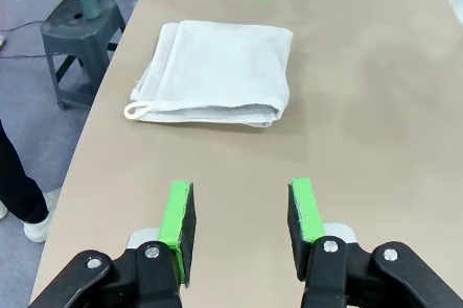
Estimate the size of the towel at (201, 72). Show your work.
Real size ≈ 19.4 cm
Edge pixels: (146, 69), (286, 78)
Size in pixels = sqrt((286 - 146)^2 + (78 - 69)^2) = 140 px
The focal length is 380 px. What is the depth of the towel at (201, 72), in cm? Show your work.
Depth = focal length * real size / size in pixels = 380 * 19.4 / 140 = 52.7 cm
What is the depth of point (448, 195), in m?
0.41
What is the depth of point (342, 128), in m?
0.47
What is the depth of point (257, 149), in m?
0.44
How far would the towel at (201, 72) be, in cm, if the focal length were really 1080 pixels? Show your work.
Depth = focal length * real size / size in pixels = 1080 * 19.4 / 140 = 149.7 cm
